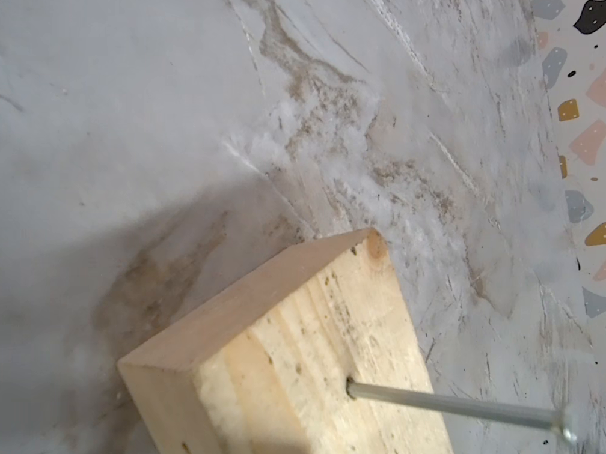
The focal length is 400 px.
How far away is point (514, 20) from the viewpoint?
0.423 metres

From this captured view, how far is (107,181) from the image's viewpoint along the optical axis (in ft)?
0.348

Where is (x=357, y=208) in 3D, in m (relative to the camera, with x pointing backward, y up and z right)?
(-0.189, 0.006, 0.023)

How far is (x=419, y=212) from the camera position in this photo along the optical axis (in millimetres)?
232

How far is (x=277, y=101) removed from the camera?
6.38 inches

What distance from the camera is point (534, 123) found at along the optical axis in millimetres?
425

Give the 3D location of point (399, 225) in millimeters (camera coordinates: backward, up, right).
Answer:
(-213, -1, 47)

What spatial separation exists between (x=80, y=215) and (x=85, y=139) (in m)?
0.019

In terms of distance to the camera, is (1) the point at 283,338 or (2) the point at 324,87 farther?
(2) the point at 324,87

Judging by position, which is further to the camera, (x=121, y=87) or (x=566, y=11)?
(x=566, y=11)

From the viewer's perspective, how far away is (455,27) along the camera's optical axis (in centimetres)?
31.1

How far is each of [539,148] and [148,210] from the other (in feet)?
1.365

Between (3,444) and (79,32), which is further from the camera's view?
(79,32)

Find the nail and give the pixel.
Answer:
(459, 404)

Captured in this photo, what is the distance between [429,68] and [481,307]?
14.3cm

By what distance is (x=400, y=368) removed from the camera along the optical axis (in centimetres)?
12.1

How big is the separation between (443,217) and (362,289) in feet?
0.505

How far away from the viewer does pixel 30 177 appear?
9.2cm
